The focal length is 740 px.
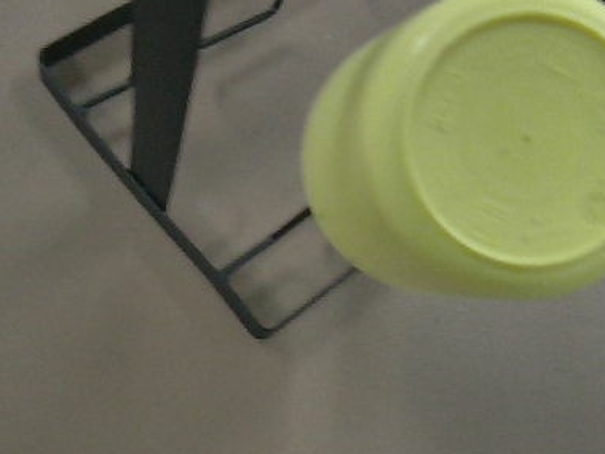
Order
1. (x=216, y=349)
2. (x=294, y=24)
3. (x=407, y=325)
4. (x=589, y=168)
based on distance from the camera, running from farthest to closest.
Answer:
1. (x=294, y=24)
2. (x=407, y=325)
3. (x=216, y=349)
4. (x=589, y=168)

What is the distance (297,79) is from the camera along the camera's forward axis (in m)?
0.308

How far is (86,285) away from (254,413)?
2.95 inches

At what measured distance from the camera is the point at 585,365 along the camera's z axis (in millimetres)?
302

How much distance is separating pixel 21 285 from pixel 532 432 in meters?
0.197

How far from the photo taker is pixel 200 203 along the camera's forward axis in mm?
279

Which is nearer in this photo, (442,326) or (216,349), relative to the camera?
(216,349)

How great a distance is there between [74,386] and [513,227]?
17.1cm

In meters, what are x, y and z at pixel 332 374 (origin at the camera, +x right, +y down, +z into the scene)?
(0.011, 0.054, 0.273)

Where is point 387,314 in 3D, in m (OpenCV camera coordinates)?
(0.032, 0.033, 0.287)

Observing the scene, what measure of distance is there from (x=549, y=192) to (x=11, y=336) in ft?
0.615

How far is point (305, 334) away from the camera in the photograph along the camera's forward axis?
275mm

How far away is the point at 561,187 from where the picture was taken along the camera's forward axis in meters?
0.135

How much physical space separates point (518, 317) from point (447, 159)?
0.183 metres

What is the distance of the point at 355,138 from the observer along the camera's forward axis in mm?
146

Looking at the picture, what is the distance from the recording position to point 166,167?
233 millimetres

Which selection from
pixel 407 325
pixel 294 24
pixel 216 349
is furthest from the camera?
pixel 294 24

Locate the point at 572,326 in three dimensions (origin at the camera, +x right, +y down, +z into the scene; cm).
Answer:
(10.8, 4.0, 30.6)

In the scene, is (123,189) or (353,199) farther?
(123,189)

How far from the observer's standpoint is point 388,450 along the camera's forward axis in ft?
0.887

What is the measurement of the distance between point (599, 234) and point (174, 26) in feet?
0.315

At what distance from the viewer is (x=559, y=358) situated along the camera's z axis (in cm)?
30.0

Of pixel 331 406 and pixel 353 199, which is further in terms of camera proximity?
pixel 331 406
